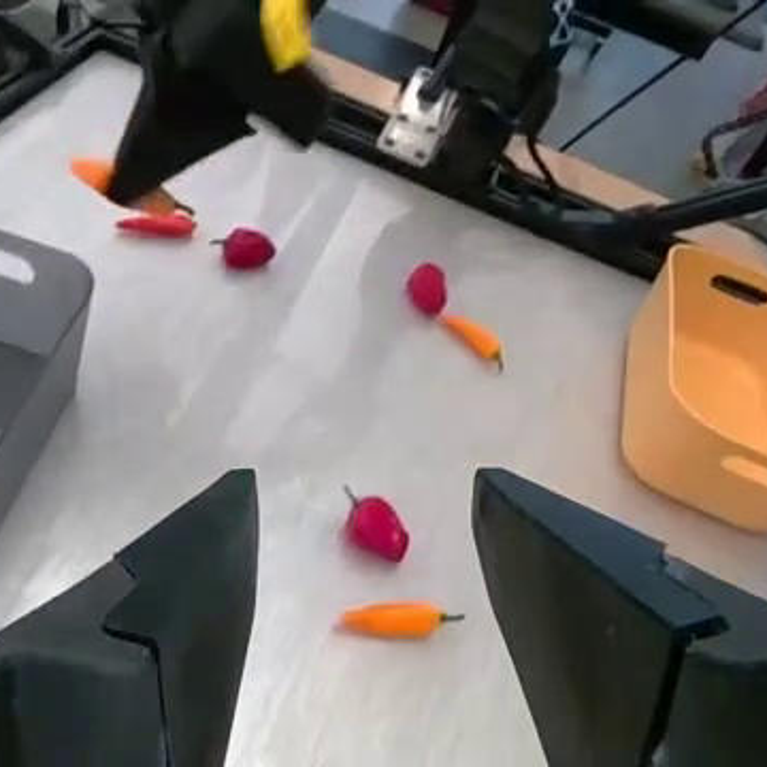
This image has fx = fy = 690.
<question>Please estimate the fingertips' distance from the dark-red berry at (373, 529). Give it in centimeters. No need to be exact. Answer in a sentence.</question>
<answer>The separation between the fingertips and the dark-red berry at (373, 529) measures 28 centimeters.</answer>
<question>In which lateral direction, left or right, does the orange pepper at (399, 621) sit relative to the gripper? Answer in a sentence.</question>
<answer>Aligning the TCP with the orange pepper at (399, 621) requires a shift to the right.</answer>
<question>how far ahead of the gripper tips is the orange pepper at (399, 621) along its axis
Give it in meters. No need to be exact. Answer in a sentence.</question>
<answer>The forward offset of the orange pepper at (399, 621) from the gripper's fingertips along the gripper's axis is 0.20 meters.</answer>
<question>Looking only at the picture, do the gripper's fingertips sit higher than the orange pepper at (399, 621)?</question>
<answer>Yes.</answer>
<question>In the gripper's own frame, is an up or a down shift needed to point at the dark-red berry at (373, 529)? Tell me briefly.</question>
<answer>Shift down.</answer>
